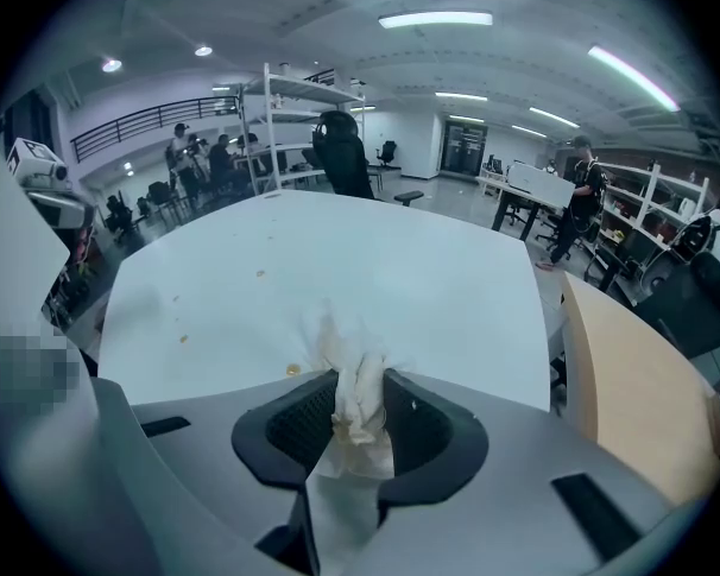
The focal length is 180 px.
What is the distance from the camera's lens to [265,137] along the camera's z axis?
8.639 feet

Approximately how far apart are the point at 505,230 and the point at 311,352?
3332 mm

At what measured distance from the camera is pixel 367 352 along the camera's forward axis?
0.397 feet

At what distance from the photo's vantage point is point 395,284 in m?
0.18

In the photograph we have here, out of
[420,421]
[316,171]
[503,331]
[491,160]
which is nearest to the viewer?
[420,421]

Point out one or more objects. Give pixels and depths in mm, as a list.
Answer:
- white table (364, 267): 207 mm
- crumpled white tissue (359, 402): 100 mm

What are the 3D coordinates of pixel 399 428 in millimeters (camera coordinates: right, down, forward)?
(22, 77, 83)

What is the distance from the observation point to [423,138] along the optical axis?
4433mm

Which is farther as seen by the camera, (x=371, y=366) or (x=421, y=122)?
(x=421, y=122)

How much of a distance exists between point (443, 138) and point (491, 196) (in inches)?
100.95

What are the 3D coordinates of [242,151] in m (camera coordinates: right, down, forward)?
(-2.261, -2.619, 2.576)

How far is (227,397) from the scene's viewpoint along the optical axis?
4.30 inches

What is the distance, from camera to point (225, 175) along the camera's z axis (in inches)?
96.30

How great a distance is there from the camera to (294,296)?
17.2 centimetres

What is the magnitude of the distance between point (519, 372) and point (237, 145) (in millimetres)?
4396

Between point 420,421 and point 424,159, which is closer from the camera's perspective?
point 420,421

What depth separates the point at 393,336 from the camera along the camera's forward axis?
13.7 cm

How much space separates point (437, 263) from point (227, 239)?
14.12 inches
